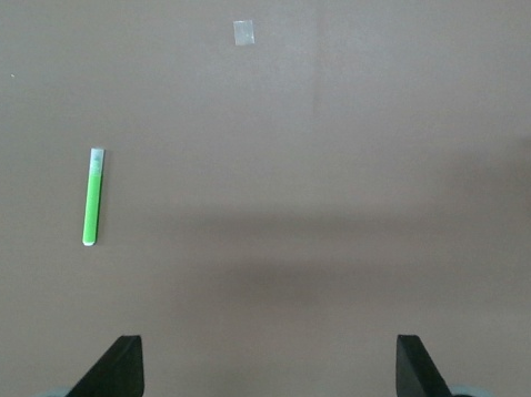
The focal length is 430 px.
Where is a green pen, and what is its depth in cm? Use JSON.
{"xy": [98, 152], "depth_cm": 56.3}
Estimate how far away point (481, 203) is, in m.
0.57
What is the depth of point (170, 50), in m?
0.55
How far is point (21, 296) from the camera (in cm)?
59.6
